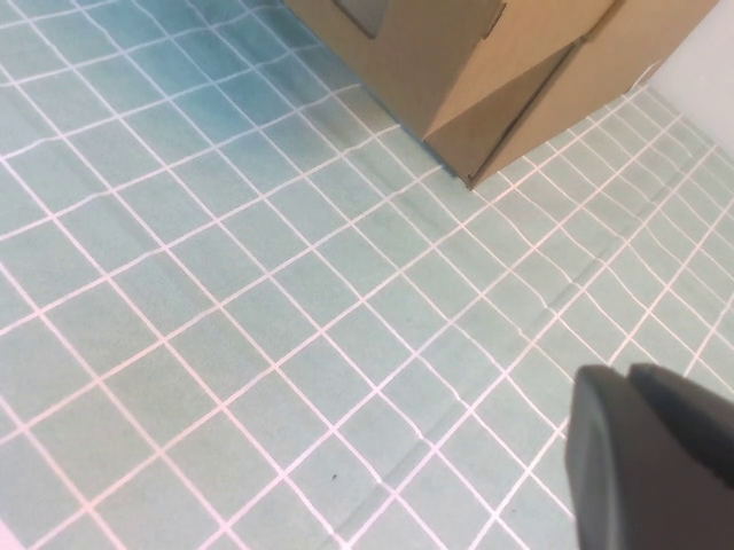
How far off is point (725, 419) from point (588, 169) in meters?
0.556

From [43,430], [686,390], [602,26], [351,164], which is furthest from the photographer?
[351,164]

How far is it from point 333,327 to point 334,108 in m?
0.195

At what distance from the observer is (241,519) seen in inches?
13.15

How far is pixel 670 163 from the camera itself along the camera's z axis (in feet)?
2.191

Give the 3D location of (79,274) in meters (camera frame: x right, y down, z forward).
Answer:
(-0.149, -0.004, 0.374)

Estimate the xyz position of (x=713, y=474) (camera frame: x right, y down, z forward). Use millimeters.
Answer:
(40, 22, 78)

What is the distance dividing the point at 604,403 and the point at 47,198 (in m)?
0.368

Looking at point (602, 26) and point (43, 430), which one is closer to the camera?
point (43, 430)

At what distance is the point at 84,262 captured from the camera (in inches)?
14.90

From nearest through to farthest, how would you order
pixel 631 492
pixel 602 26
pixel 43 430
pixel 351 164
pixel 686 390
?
pixel 631 492
pixel 686 390
pixel 43 430
pixel 602 26
pixel 351 164

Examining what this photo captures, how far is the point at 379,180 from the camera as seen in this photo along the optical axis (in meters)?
0.502

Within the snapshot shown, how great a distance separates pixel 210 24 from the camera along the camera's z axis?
0.528 m

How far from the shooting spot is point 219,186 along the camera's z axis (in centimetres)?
44.4

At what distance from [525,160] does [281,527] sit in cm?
37.5

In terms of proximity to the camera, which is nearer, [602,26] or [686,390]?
[686,390]

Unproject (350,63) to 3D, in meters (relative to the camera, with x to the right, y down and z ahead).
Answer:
(-0.004, -0.109, 0.345)

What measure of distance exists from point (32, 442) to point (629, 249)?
456 mm

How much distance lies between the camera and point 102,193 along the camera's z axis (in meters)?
0.409

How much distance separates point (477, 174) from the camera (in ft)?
1.708

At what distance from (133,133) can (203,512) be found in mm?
243

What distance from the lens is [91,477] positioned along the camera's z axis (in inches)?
12.59

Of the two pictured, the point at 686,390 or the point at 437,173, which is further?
the point at 437,173
